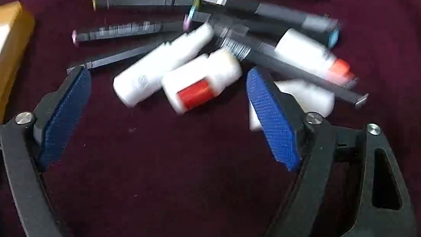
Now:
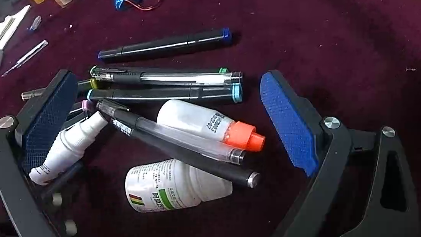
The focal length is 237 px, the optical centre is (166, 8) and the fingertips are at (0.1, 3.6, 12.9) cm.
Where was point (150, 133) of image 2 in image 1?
[272, 56]
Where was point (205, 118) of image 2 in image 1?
[319, 50]
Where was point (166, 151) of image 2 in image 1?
[284, 73]
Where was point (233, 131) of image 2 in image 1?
[336, 65]
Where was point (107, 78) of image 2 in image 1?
[211, 2]
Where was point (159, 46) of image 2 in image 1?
out of view
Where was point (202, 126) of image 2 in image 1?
[317, 56]
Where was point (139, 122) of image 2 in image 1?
[259, 46]
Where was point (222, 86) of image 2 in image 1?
[322, 31]
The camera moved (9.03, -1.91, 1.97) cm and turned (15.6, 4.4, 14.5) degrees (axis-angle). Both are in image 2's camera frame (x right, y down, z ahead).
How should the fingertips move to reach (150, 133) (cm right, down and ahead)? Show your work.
Match in image 1: (272, 56)
Lens distortion: too large to triangulate
Estimated depth ≈ 13.7 cm
Right of the camera ≈ -1.0 cm
Down from the camera ≈ 8.1 cm
Offset = (right, down, depth) − fingertips = (-1.0, 8.1, 13.7) − (0.1, 3.6, 12.9) = (-1.1, 4.5, 0.8) cm
Would the fingertips close on that exact spot? no
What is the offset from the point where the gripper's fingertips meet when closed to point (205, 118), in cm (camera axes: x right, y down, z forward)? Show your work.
Match in image 1: (319, 50)
Lens distortion: too large to triangulate
Estimated depth ≈ 13.0 cm
Right of the camera ≈ 2.3 cm
Down from the camera ≈ 6.6 cm
Offset = (right, down, depth) − fingertips = (2.3, 6.6, 13.0) − (0.1, 3.6, 12.9) = (2.2, 3.0, 0.1) cm
Would the fingertips close on that exact spot? no
